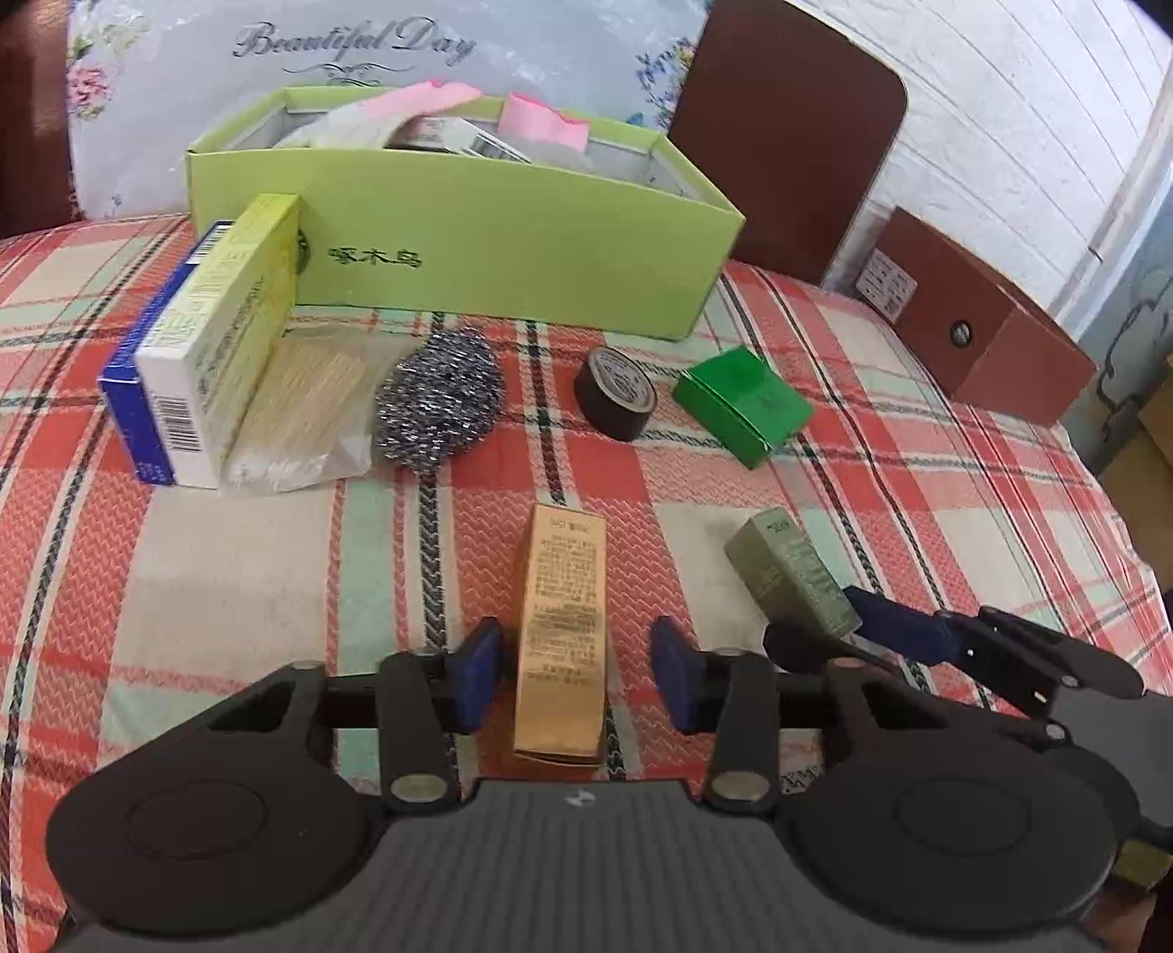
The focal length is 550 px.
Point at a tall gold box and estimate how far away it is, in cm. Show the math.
Pixel: (563, 623)
Endpoints: (518, 631), (607, 636)
Span in pixels = √((607 - 518)² + (636 - 631)²) = 89 px
True span ≈ 2.4 cm
Distance = focal length · true span / span in pixels = 550 · 2.4 / 89 = 14.8 cm
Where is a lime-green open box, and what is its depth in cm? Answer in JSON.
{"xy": [470, 242], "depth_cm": 24.0}
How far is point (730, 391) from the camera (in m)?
0.268
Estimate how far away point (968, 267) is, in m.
0.357
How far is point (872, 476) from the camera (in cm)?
29.6
